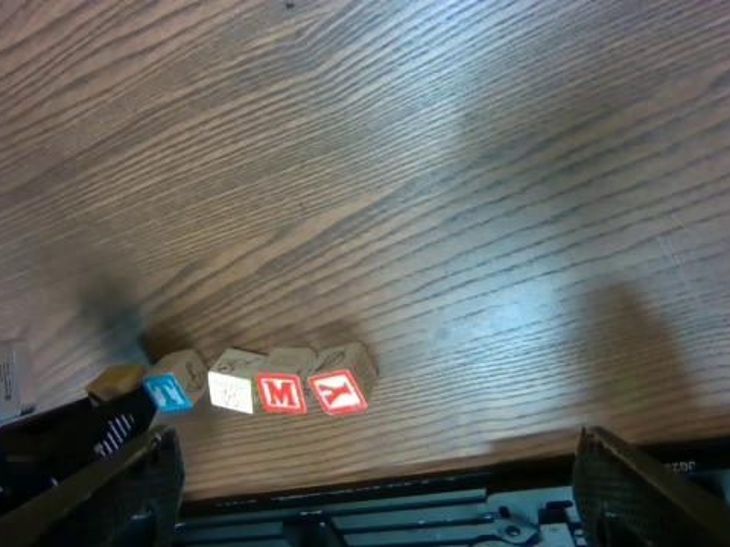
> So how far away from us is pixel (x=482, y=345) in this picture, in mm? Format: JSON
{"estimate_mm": 297}
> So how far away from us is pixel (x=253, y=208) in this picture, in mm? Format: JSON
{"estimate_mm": 296}
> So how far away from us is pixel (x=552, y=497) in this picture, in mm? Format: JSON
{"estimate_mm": 311}
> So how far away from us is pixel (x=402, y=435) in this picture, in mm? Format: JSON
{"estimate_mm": 347}
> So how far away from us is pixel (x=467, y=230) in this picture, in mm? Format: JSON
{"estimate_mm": 267}
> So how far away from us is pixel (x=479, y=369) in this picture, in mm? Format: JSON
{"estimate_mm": 305}
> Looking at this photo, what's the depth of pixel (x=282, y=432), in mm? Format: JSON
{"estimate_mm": 378}
